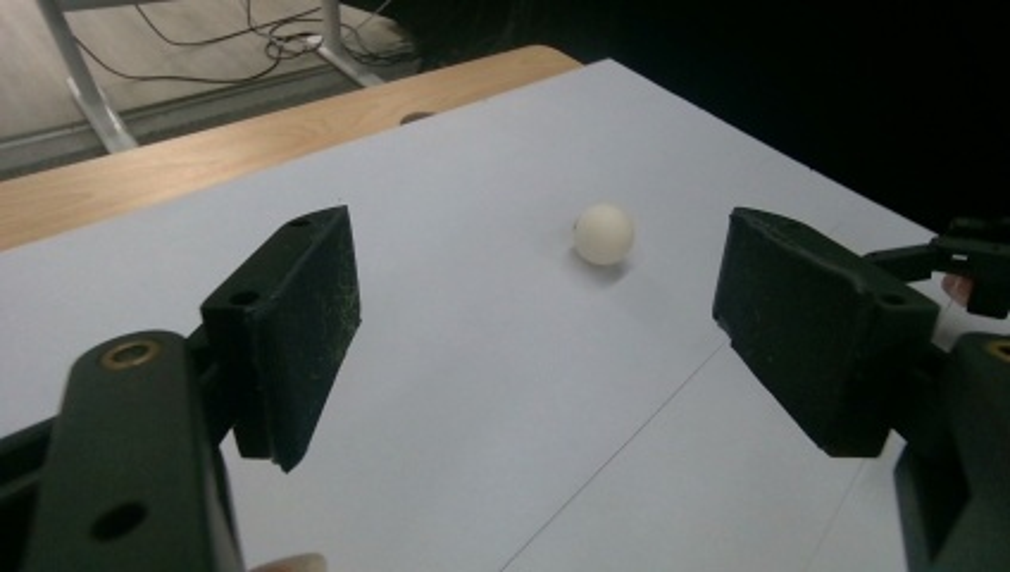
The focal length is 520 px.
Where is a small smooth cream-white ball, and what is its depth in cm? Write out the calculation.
Location: (603, 227)
Opposite edges: (603, 203), (603, 263)
Size in the image = 263 - 203 = 60 px
Real size ≈ 3.8 cm
Distance from the camera = focal length * real size / size in the image = 520 * 3.8 / 60 = 32.9 cm
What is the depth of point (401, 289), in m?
0.30
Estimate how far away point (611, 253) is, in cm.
32.5
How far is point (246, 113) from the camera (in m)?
1.62
